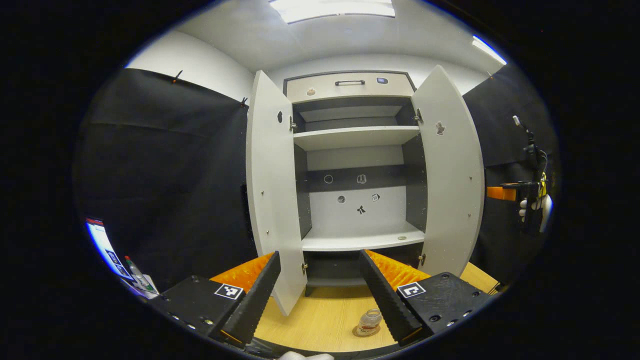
front-most of the surface at x=417, y=238, the surface at x=274, y=101	the surface at x=274, y=101
front-most of the open cabinet at x=356, y=150, the surface at x=440, y=128	the surface at x=440, y=128
front-most of the surface at x=213, y=112, the surface at x=419, y=248	the surface at x=419, y=248
front-most of the surface at x=212, y=137, the surface at x=291, y=146	the surface at x=291, y=146
direct distance the surface at x=213, y=112–the open cabinet at x=356, y=150	36.5 in
